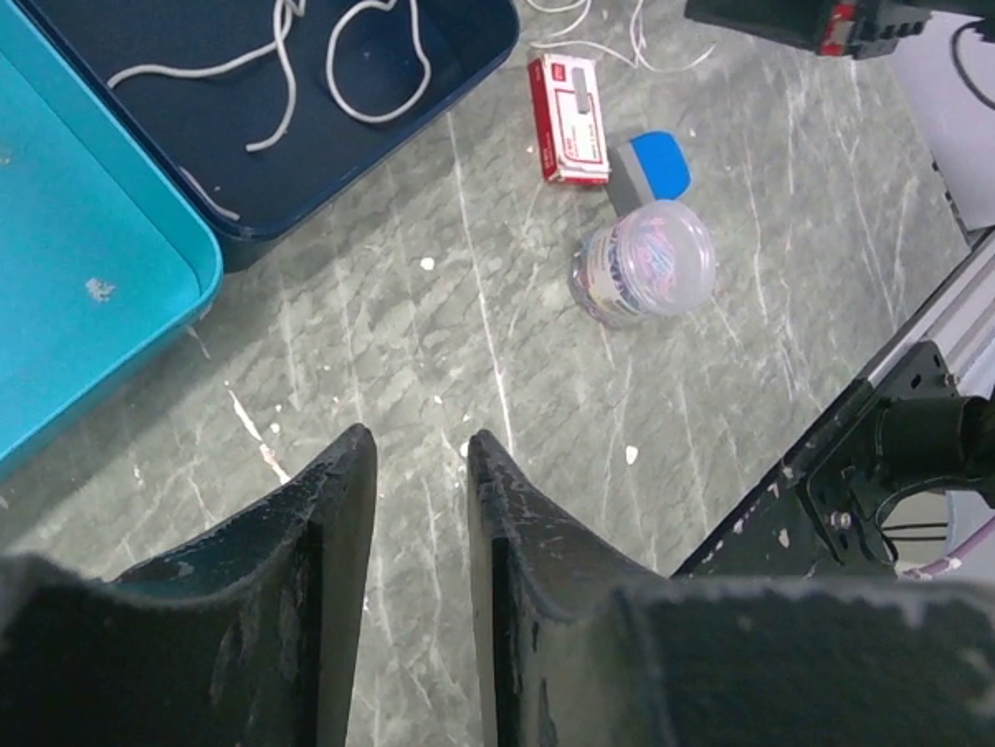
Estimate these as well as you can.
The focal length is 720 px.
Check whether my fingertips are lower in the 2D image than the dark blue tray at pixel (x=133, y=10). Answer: Yes.
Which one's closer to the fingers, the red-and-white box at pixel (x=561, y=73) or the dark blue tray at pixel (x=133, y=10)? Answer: The dark blue tray, it's closer.
